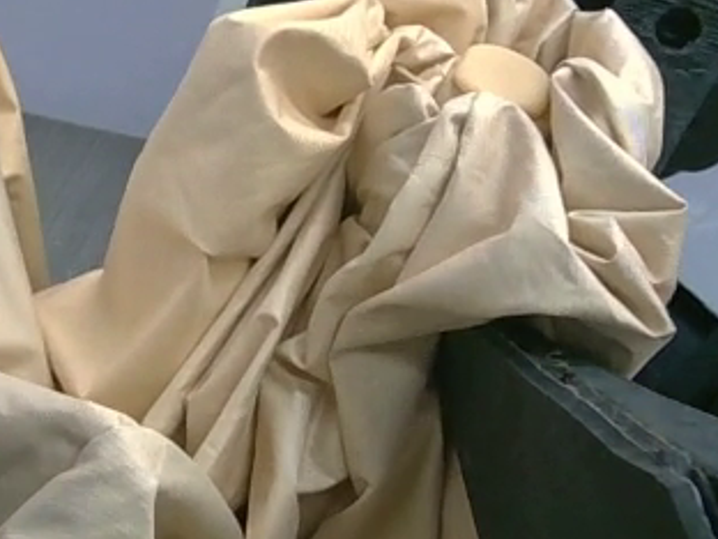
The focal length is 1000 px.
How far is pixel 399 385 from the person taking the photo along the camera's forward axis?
0.467ft

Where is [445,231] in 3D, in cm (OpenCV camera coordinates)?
(1.1, -0.5, 13.2)

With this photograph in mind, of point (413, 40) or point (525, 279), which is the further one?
point (413, 40)

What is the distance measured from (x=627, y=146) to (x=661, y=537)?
6.5 centimetres

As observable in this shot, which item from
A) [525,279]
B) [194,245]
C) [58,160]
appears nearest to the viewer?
[525,279]

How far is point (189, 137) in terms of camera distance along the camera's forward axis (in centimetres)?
14.3

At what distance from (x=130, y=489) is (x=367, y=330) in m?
0.039

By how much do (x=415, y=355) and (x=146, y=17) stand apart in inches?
27.50

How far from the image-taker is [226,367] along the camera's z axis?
0.141 metres

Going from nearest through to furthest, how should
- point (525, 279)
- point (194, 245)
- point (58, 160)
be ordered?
point (525, 279)
point (194, 245)
point (58, 160)

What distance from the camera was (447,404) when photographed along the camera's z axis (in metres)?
0.151

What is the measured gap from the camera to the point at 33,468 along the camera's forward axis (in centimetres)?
12.1

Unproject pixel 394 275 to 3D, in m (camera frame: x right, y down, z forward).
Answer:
(0.004, 0.001, 0.137)

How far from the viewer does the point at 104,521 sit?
0.374 feet

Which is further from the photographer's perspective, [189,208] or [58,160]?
[58,160]

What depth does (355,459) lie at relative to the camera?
14.2 centimetres

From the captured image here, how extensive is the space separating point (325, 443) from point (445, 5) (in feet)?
0.231

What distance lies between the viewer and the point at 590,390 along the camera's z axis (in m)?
0.115

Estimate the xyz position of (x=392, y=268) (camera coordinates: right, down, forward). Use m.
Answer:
(0.004, 0.000, 0.136)

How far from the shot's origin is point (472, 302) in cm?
12.7

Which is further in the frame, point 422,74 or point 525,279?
point 422,74

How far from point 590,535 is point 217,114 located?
0.237 feet
